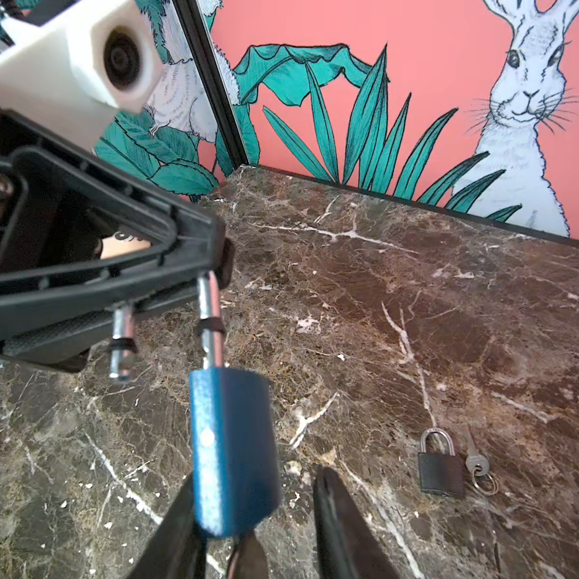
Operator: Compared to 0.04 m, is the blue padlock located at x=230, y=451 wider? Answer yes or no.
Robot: No
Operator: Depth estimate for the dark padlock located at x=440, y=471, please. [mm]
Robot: About 266 mm.
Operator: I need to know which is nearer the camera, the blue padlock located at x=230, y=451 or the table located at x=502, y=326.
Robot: The blue padlock is closer.
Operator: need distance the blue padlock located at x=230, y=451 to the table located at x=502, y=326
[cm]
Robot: Around 36.6 cm.
